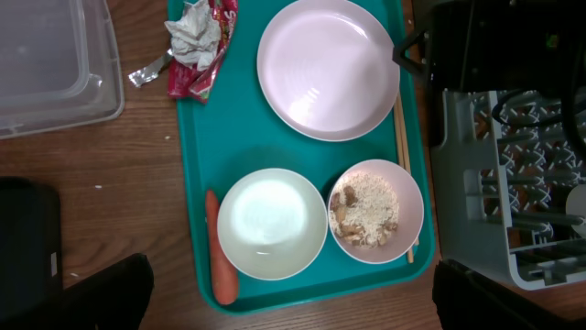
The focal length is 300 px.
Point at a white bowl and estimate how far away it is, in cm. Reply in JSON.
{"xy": [273, 214], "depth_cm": 36.2}
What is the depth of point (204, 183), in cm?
35.5
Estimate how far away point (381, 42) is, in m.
0.40
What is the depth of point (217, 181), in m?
0.36
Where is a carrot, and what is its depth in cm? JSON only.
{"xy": [224, 274], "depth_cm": 32.9}
